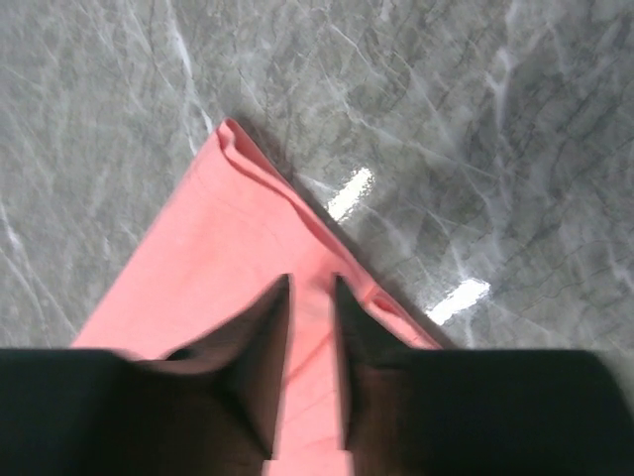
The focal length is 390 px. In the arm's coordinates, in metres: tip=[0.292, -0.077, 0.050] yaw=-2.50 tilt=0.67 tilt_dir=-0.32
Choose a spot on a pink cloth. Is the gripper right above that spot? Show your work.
Pink cloth: pixel (234, 228)
Where the gripper would land: (348, 251)
Gap right in the picture ≈ -0.066 m
Gap up in the picture ≈ 0.002 m
Picture right, in the arm's axes = (cos(yaw), sin(yaw)) = (cos(-2.50), sin(-2.50)) = (-0.801, -0.598)
Picture up, in the arm's axes = (-sin(yaw), cos(yaw)) = (0.598, -0.801)
Move = gap right * picture right + gap up * picture up = -0.066 * (-0.801, -0.598) + 0.002 * (0.598, -0.801) = (0.054, 0.038) m
New position = tip + move = (0.292, -0.077) + (0.054, 0.038) = (0.346, -0.039) m
Length of the move = sqrt(0.054^2 + 0.038^2) = 0.066 m
Lined up (within 0.02 m)? 0.066 >= 0.02, so no
